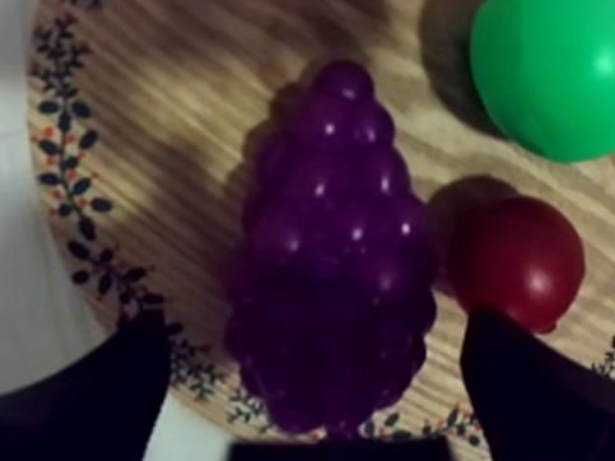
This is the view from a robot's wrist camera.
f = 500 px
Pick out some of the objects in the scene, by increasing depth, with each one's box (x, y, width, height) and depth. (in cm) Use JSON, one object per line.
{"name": "purple grape bunch", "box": [225, 61, 213, 376], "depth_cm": 13.7}
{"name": "red ball", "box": [447, 196, 139, 136], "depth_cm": 14.5}

